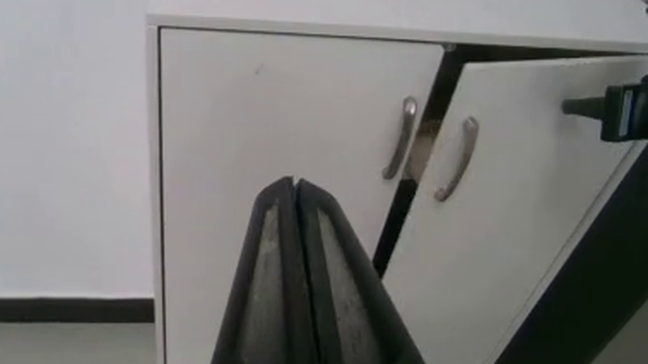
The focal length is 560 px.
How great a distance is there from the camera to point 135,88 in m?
0.70

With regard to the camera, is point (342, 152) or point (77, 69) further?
point (77, 69)

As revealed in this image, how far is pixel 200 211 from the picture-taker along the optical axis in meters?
0.51

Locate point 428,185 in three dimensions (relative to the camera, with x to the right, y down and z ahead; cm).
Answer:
(9.8, 0.4, 55.8)

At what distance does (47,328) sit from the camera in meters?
0.93

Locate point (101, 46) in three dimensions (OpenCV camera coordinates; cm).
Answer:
(-27.2, -16.6, 66.1)

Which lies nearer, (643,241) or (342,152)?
(342,152)

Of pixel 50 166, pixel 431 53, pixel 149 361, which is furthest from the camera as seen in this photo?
pixel 149 361

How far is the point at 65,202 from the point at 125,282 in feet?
0.65

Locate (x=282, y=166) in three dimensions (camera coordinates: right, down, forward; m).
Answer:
(-0.038, -0.014, 0.499)

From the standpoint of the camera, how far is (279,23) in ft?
1.36

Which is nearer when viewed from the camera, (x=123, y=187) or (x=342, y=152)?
(x=342, y=152)

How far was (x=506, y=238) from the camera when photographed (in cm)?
63.3

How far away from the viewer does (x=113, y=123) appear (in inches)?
28.70

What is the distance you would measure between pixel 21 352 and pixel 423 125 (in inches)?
31.29

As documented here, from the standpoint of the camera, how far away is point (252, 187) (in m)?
0.51

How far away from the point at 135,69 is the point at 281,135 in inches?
12.07

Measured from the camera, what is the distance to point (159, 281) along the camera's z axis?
0.56 meters

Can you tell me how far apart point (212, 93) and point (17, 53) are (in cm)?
36.5

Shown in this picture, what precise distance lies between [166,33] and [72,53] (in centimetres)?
33.0

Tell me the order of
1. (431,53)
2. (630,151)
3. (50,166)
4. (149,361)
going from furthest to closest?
1. (149,361)
2. (50,166)
3. (630,151)
4. (431,53)

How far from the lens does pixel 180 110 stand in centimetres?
44.1

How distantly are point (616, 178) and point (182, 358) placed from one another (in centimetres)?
52.1
